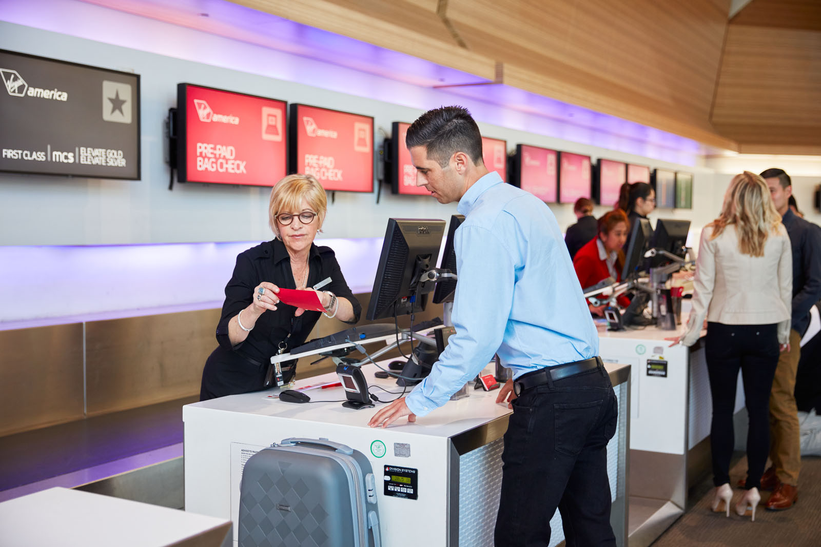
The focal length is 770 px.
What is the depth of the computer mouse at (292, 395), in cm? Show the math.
Endpoints: (279, 394), (310, 398)
Real size ~ 9.9 cm
Size in pixels = sqrt((310 - 279)**2 + (398 - 394)**2) = 31 px
Distance from the camera = focal length * real size / size in pixels = 770 * 9.9 / 31 = 245.9 cm
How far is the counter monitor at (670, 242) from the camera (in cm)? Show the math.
Endpoints: (663, 218), (663, 266)
Real size ~ 28.0 cm
Size in pixels = 266 - 218 = 48 px
Distance from the camera = focal length * real size / size in pixels = 770 * 28.0 / 48 = 449.2 cm
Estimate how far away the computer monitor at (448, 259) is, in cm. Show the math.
Endpoints: (460, 214), (442, 302)
Real size ~ 29.8 cm
Size in pixels = sqrt((460 - 442)**2 + (302 - 214)**2) = 90 px
Distance from the camera = focal length * real size / size in pixels = 770 * 29.8 / 90 = 255.0 cm
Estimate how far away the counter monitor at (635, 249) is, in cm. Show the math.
Endpoints: (645, 218), (624, 280)
Real size ~ 37.1 cm
Size in pixels = sqrt((645 - 624)**2 + (280 - 218)**2) = 65 px
Distance from the camera = focal length * real size / size in pixels = 770 * 37.1 / 65 = 439.5 cm
